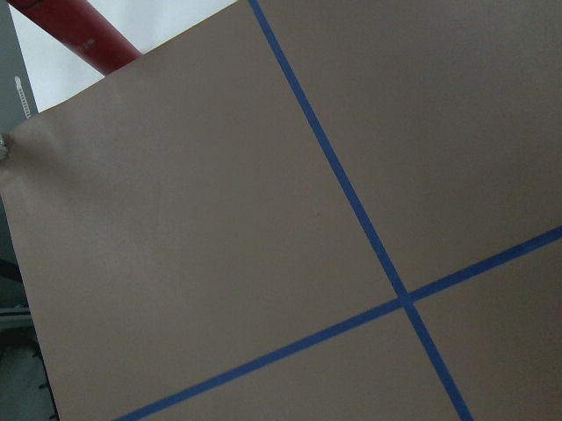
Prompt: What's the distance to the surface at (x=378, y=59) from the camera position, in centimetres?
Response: 43.8

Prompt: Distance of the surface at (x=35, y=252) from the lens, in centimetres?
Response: 49.9

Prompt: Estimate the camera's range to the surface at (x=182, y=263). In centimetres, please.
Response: 45.0

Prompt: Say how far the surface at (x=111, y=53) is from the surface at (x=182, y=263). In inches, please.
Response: 11.7

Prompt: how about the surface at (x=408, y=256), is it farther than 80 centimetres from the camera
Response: no

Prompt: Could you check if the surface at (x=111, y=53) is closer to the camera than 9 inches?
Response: no

